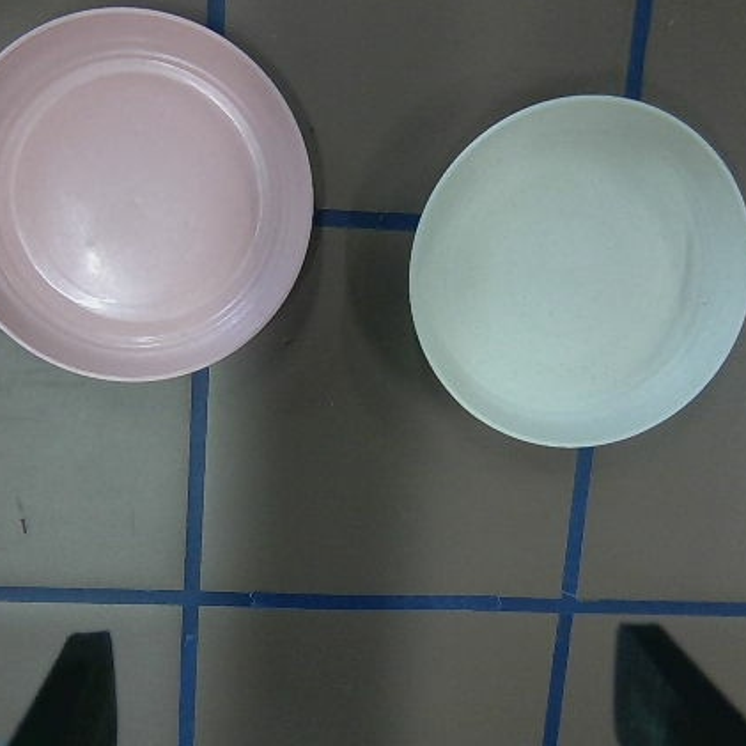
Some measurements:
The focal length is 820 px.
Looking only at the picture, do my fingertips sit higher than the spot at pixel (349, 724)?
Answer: yes
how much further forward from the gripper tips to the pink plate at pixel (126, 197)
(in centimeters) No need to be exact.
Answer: 33
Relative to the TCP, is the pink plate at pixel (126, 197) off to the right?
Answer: no
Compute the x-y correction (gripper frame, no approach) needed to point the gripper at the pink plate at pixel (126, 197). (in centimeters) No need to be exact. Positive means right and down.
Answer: -11, -11
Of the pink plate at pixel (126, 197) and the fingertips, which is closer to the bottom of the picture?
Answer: the fingertips
